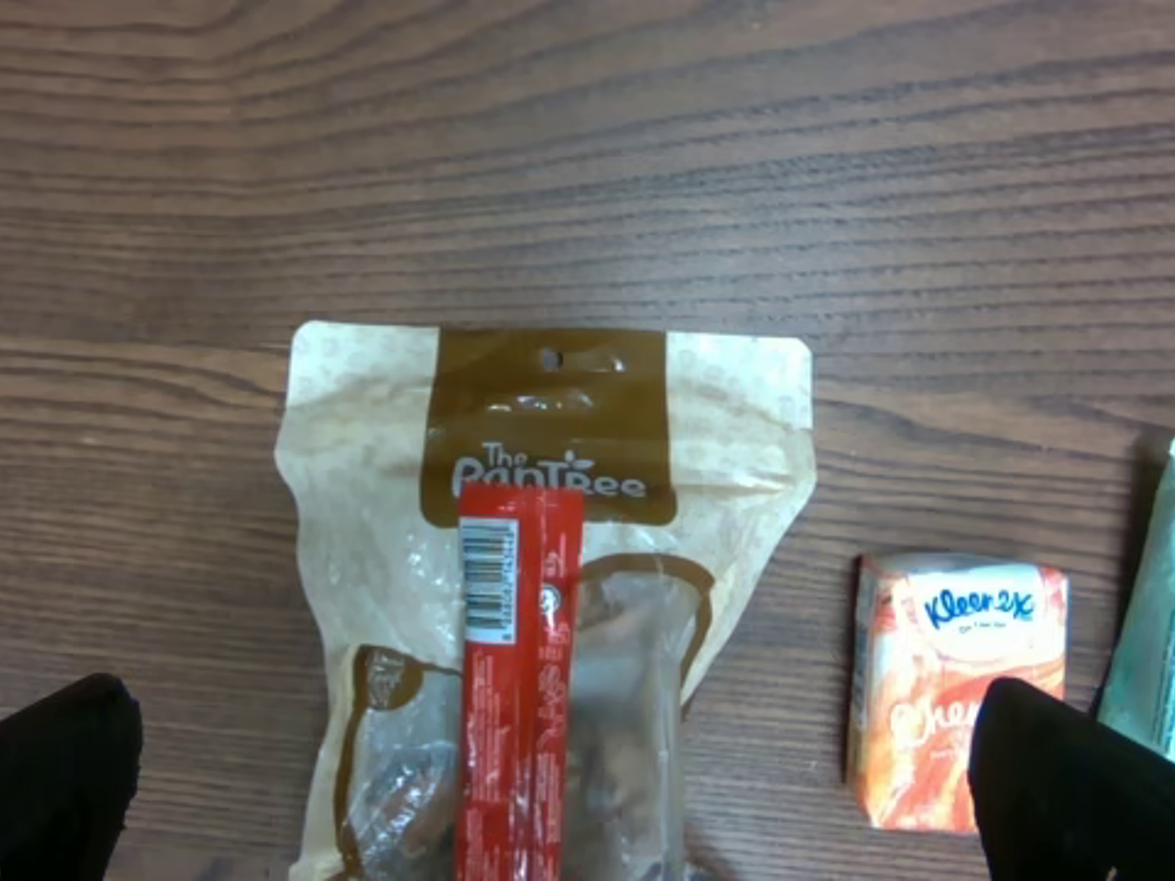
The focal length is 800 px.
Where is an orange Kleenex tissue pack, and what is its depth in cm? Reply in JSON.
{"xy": [960, 615], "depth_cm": 21.8}
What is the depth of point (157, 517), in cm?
24.7
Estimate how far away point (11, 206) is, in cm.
24.4
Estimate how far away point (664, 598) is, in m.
0.215
